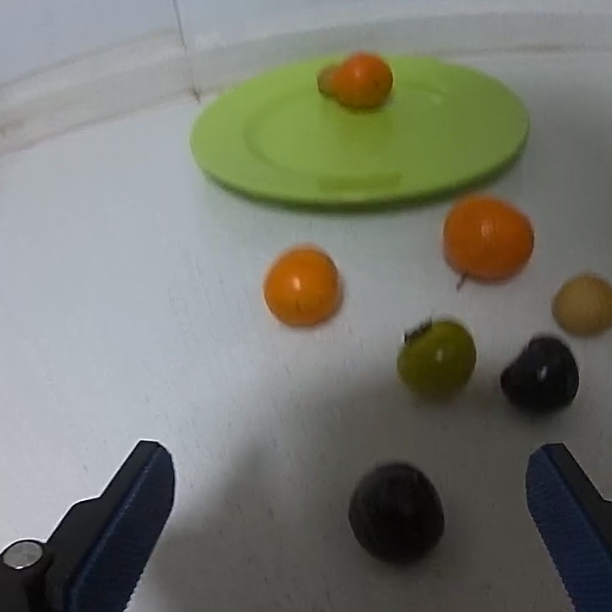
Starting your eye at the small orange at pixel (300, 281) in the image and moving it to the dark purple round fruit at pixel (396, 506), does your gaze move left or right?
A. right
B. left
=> A. right
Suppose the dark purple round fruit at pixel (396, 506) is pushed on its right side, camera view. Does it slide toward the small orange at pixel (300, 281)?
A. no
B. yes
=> B. yes
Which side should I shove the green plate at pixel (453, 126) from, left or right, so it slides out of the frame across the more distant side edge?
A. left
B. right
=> B. right
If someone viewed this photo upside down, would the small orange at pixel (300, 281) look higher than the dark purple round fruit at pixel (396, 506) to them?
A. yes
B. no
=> B. no
